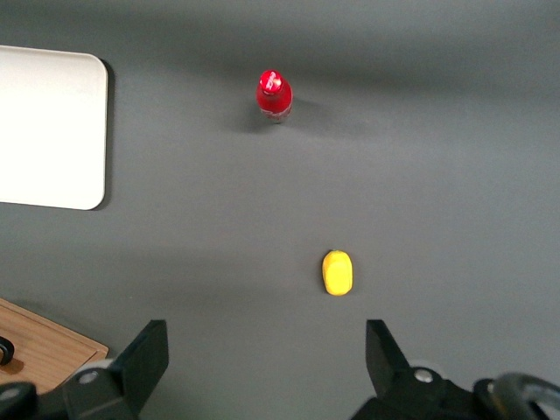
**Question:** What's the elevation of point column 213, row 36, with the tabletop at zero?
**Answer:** 0 mm

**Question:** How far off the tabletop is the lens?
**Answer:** 594 mm

